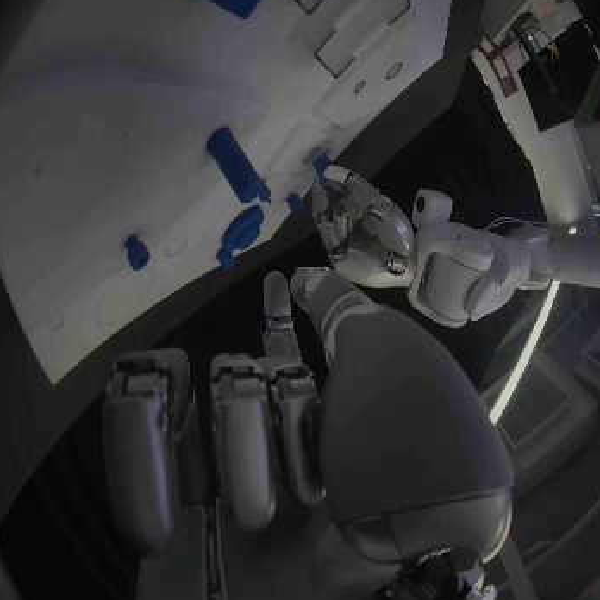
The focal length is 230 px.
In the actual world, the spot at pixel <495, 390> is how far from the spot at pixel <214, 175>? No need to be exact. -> roughly 2.66 meters
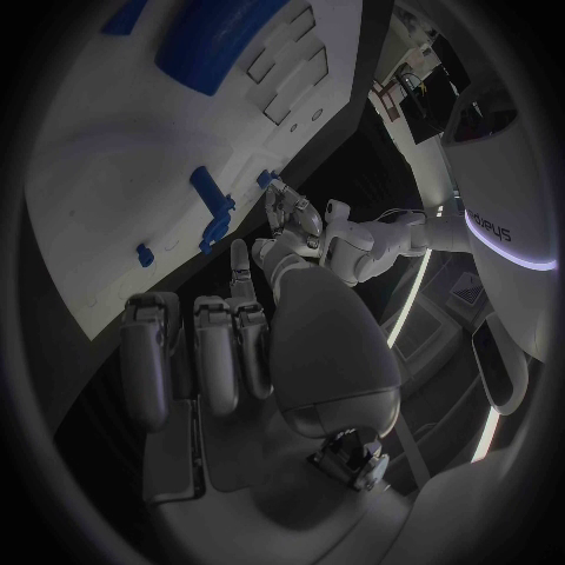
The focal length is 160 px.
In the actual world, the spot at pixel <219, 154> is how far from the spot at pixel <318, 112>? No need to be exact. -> roughly 0.18 meters
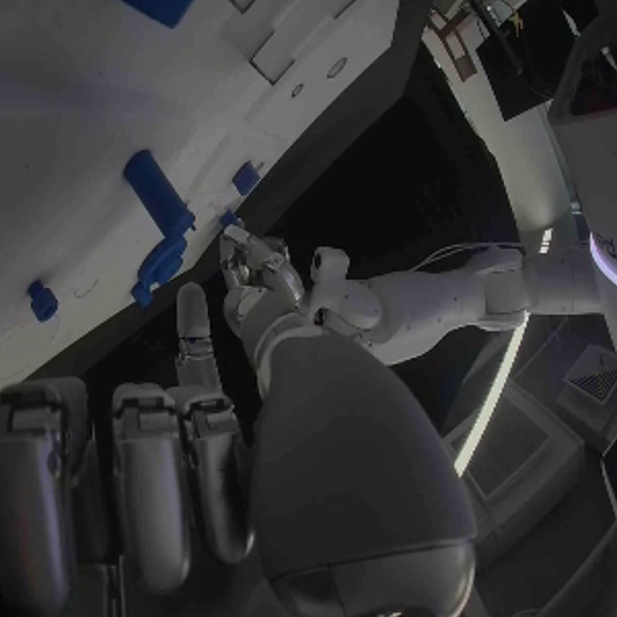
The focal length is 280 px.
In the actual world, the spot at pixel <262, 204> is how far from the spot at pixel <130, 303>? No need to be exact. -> roughly 0.28 meters
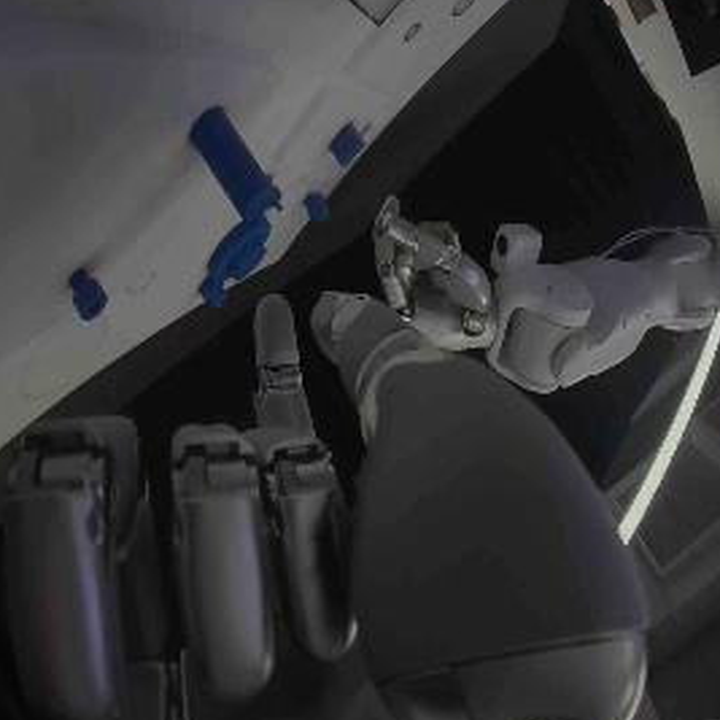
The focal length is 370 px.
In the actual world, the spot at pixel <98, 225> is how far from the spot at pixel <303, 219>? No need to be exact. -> roughly 0.29 meters
